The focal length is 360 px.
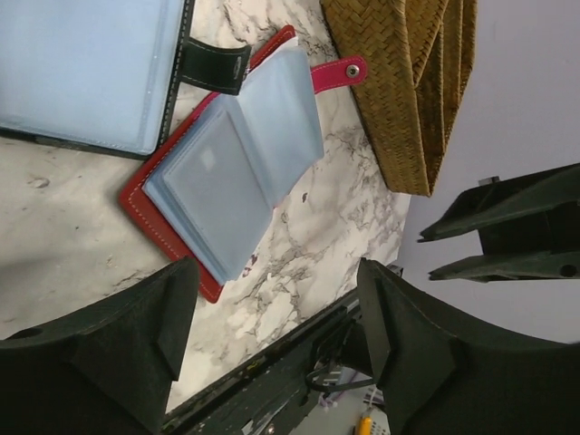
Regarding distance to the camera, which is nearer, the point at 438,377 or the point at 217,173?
the point at 438,377

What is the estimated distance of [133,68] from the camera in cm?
14.3

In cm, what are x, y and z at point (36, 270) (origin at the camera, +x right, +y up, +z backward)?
(-10.1, -1.9, -13.8)

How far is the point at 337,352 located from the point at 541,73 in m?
0.586

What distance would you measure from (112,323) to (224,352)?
0.664 ft

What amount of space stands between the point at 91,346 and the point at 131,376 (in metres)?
0.022

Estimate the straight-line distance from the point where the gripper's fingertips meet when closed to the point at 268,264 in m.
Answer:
0.145

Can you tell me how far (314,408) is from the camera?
485 millimetres

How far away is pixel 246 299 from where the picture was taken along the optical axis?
277mm

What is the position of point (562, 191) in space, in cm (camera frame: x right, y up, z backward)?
(16.7, 1.9, -21.8)

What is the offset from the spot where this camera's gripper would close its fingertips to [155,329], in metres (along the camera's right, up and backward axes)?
(-0.033, -0.012, 0.047)

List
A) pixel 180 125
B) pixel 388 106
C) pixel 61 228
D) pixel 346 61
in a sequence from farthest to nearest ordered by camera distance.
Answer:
pixel 388 106 > pixel 346 61 > pixel 180 125 > pixel 61 228

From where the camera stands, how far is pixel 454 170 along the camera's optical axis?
2.268ft

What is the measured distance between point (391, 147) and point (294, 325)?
22.7cm

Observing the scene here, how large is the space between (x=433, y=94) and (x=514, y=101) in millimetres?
313

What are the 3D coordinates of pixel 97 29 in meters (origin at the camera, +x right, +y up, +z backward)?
(-0.071, 0.070, -0.127)

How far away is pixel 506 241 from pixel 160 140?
0.250m

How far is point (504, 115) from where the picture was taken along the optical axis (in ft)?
2.107

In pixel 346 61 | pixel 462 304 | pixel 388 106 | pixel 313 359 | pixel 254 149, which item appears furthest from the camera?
pixel 462 304

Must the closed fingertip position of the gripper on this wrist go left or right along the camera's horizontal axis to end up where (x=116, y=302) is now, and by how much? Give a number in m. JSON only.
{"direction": "left", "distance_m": 0.040}

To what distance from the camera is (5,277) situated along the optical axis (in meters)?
0.130

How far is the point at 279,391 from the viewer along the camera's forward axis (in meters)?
0.377

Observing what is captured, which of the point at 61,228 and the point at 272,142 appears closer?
the point at 61,228

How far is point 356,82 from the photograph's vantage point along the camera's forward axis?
27.3 centimetres

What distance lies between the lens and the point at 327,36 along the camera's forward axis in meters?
0.283

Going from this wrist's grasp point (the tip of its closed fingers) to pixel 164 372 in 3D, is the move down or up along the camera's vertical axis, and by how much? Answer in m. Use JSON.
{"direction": "down", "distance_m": 0.028}

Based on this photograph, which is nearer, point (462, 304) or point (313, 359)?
point (313, 359)
